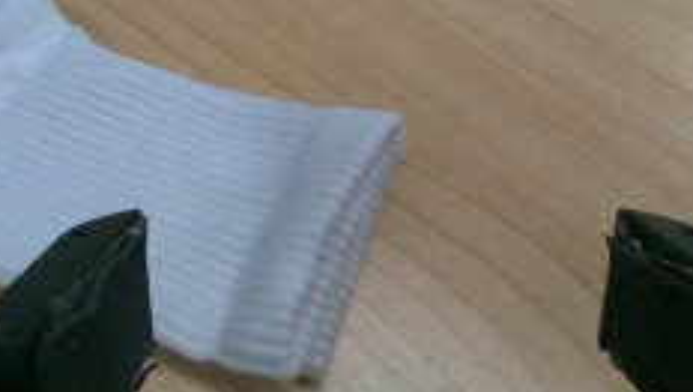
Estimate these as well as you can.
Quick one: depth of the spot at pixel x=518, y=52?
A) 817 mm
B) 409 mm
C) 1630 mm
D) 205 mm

D

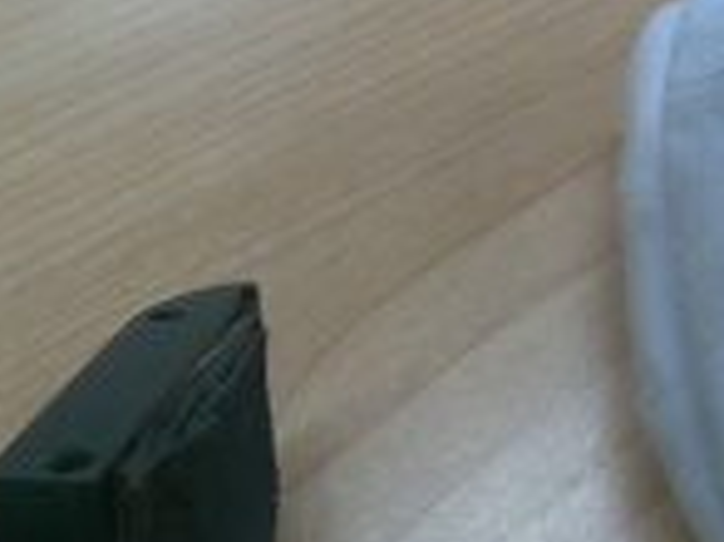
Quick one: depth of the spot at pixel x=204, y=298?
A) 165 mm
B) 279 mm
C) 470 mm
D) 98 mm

D

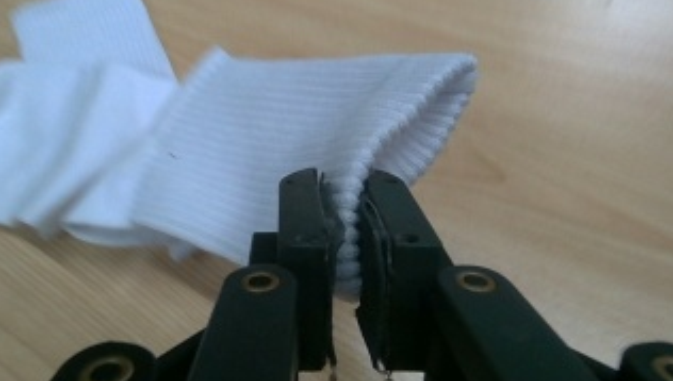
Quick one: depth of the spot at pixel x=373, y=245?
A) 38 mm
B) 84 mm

B

